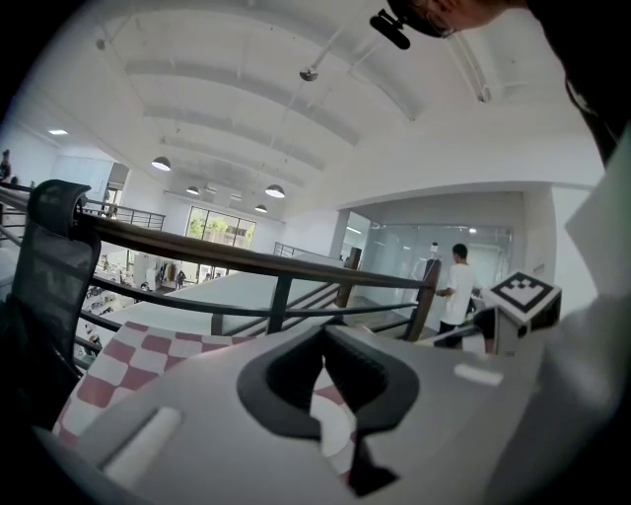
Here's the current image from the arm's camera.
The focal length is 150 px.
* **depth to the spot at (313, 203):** 430 cm.
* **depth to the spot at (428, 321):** 290 cm.
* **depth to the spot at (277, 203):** 551 cm.
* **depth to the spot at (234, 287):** 167 cm.
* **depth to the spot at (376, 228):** 452 cm.
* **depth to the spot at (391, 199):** 221 cm.
